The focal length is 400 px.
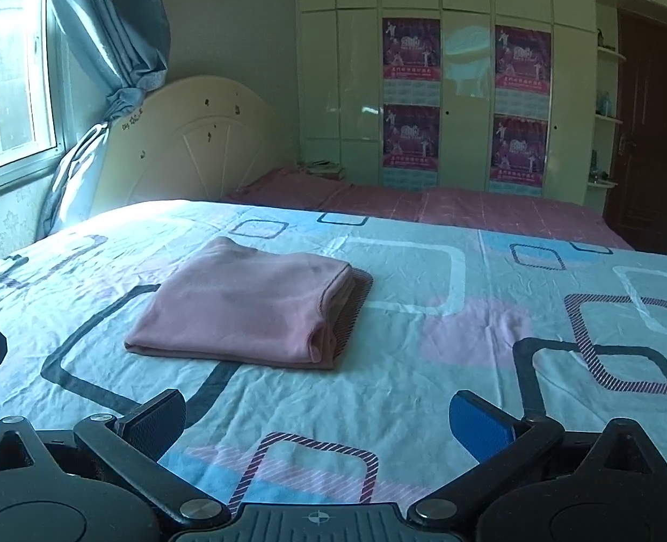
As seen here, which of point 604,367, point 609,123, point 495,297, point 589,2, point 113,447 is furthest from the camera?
point 609,123

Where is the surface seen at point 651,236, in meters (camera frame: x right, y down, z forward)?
(2.769, -0.351, 2.678)

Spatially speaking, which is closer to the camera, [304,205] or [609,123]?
[304,205]

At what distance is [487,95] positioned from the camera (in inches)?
91.57

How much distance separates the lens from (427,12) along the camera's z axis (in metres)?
2.177

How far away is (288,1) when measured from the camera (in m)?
2.267

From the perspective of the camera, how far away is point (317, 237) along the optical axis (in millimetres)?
784

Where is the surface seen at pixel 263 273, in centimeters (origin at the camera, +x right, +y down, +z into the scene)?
(-9.8, 0.3, 56.0)

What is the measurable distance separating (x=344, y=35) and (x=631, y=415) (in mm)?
2729

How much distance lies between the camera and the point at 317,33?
2430mm

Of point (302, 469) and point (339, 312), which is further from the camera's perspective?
point (339, 312)

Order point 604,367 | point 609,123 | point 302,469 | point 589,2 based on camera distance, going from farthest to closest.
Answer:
point 609,123 → point 589,2 → point 604,367 → point 302,469

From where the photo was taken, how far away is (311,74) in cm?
258.6

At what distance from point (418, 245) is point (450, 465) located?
491mm

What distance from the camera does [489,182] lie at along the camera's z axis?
8.390 ft

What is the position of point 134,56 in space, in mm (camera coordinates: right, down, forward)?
(-649, -726, 1077)

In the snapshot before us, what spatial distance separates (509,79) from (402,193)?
1.142m

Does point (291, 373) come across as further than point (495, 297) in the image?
No

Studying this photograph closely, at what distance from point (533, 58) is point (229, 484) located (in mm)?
2789

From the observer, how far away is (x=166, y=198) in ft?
4.800

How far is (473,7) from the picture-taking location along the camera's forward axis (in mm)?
2075

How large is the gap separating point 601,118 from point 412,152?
5.036ft

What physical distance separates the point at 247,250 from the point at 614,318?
59.7 cm
